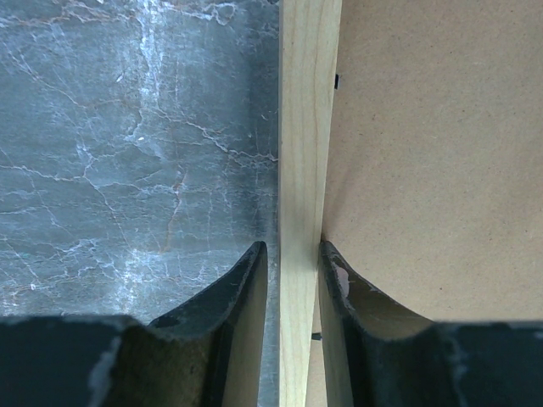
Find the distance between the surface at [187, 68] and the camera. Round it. 5 inches
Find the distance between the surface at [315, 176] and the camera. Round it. 5 inches
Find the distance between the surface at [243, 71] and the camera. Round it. 5 inches
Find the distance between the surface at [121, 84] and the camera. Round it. 5 inches
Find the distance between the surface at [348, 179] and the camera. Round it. 5 inches
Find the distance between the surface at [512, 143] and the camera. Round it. 5 inches
